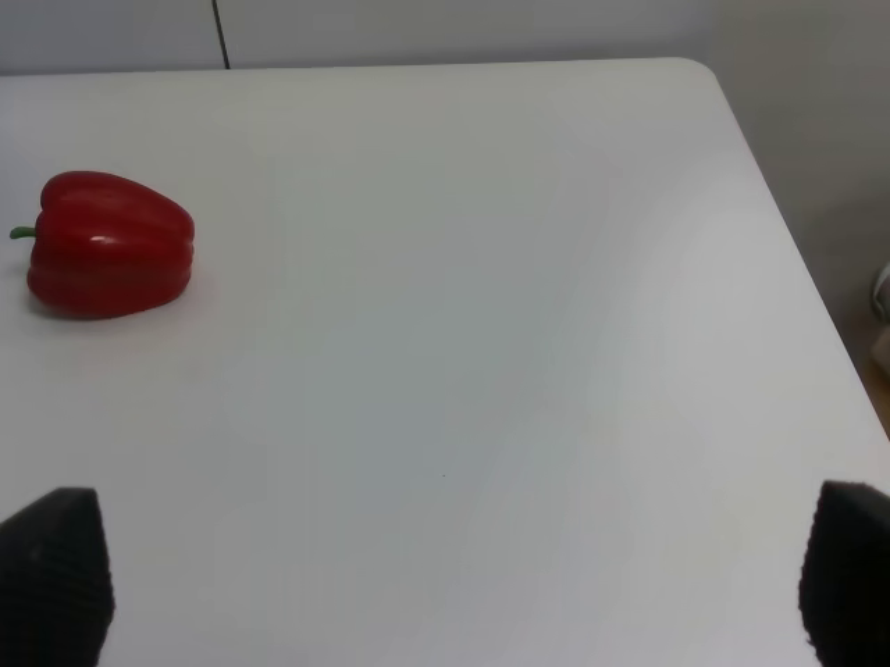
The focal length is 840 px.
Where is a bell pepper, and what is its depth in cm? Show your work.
Location: (110, 263)
Edges: (102, 318), (124, 178)
Apparent span = √((124 − 102)² + (318 − 178)²) = 142 px
Actual span ≈ 8.1 cm
Depth = focal length × actual span / apparent span = 840 × 8.1 / 142 = 47.9 cm
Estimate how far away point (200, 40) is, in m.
0.644
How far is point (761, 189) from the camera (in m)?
0.572
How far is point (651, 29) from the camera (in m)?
0.680
